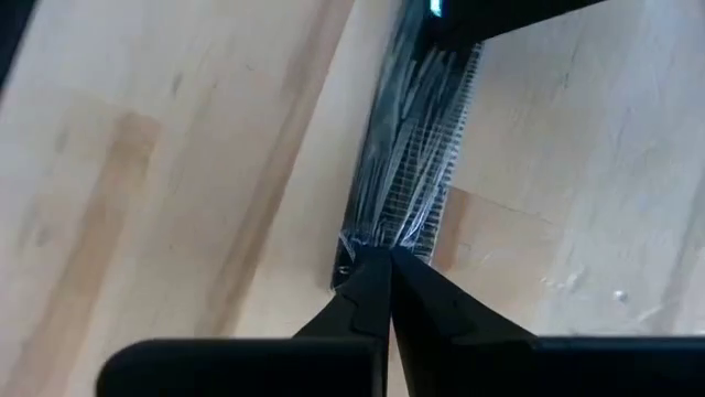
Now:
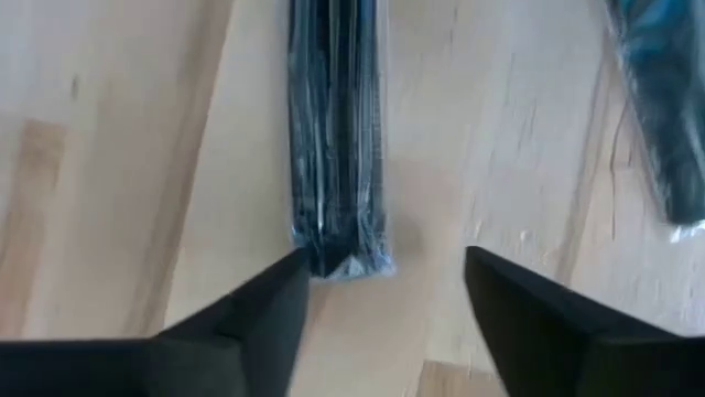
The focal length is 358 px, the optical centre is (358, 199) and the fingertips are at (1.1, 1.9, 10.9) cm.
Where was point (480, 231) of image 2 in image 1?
[575, 284]
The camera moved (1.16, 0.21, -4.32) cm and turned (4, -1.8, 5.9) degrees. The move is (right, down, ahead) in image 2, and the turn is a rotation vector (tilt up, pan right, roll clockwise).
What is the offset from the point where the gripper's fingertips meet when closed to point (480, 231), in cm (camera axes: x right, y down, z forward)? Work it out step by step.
In image 1: (575, 284)
Lens distortion: small
Without the rotation = (575, 284) rotated by (-4, 1.8, -5.9) degrees = (604, 288)
Shift in x = 604 − 480 = 124 px
Pixels from centre = 604 − 358 = 246 px
Depth = (focal length × move right − pixels from centre × move ahead) / shift = (358 × 1.16 − 246 × (-4.32)) / 124 = (415.28 − (-1062.72)) / 124 = 1478 / 124 = 11.9 cm
Right of the camera = (x − centre x) × depth / focal length = (480 − 358) × 11.9 / 358 = 4.1 cm
Down from the camera = (y − centre y) × depth / focal length = (231 − 199) × 11.9 / 358 = 1.1 cm
From the fingertips = (right, down, depth) − fingertips = (4.1, 1.1, 11.9) − (1.1, 1.9, 10.9) = (3.0, -0.8, 1.0) cm
Would the fingertips close on that exact spot? maybe
